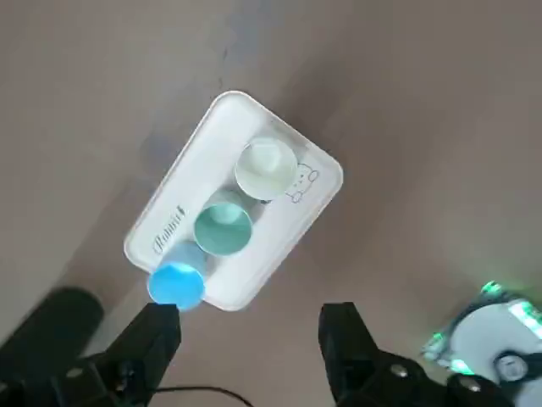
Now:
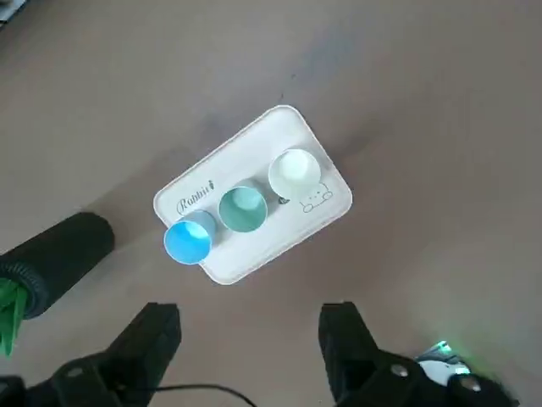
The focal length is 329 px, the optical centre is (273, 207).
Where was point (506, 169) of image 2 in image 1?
[502, 75]
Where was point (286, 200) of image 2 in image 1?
[268, 200]
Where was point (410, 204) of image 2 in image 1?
[407, 153]
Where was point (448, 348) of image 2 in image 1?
[497, 286]
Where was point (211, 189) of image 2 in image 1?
[182, 215]
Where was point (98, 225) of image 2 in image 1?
[76, 298]
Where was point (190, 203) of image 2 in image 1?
[165, 238]
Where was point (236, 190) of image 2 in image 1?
[210, 209]
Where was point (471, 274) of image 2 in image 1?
[498, 204]
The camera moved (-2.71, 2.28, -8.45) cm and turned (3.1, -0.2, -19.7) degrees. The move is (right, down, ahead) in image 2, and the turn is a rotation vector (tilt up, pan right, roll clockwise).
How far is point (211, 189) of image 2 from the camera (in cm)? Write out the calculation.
Same point in image 1: (182, 215)
Lens distortion: small
Without the rotation = (182, 215) rotated by (-3.1, 0.2, 19.7) degrees = (183, 202)
Disparity in x = 183 − 211 = -28 px
Pixels from centre = 183 − 273 = -90 px
Depth = (focal length × move right − pixels from centre × move ahead) ÷ disparity = (329 × (-2.71) − (-90) × (-8.45)) ÷ (-28) = (-891.59 − 760.5) ÷ (-28) = -1652.09 ÷ (-28) = 59.0 cm
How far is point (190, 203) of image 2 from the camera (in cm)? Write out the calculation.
Same point in image 1: (165, 238)
Lens distortion: small
Without the rotation = (165, 238) rotated by (-3.1, 0.2, 19.7) degrees = (159, 217)
Disparity in x = 159 − 190 = -31 px
Pixels from centre = 159 − 273 = -114 px
Depth = (focal length × move right − pixels from centre × move ahead) ÷ disparity = (329 × (-2.71) − (-114) × (-8.45)) ÷ (-31) = (-891.59 − 963.3) ÷ (-31) = -1854.89 ÷ (-31) = 59.8 cm
